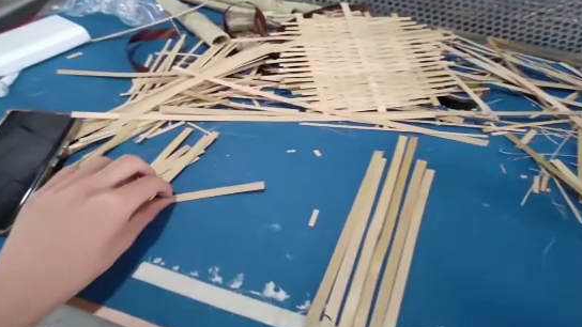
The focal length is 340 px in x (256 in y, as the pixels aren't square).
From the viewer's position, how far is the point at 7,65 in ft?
1.252

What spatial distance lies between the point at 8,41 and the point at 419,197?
1.772 ft

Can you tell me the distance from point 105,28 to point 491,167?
0.571 meters

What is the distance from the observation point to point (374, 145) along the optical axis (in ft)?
1.241

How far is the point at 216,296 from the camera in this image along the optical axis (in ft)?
0.875

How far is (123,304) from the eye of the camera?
0.261 m

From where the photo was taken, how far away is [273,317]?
0.260 meters

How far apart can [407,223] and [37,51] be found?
0.508 meters

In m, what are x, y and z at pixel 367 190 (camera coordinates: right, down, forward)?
(0.075, 0.035, 0.342)

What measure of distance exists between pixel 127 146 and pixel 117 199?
140 mm

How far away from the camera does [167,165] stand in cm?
32.8

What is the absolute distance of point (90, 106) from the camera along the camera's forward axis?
1.221 ft

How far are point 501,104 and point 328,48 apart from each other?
0.797 ft

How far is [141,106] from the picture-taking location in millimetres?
363

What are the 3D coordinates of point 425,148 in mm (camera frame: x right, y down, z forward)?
(148, -23, 383)

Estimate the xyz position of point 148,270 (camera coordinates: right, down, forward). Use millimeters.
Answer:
(-117, 115, 274)

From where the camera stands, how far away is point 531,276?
30.4 cm
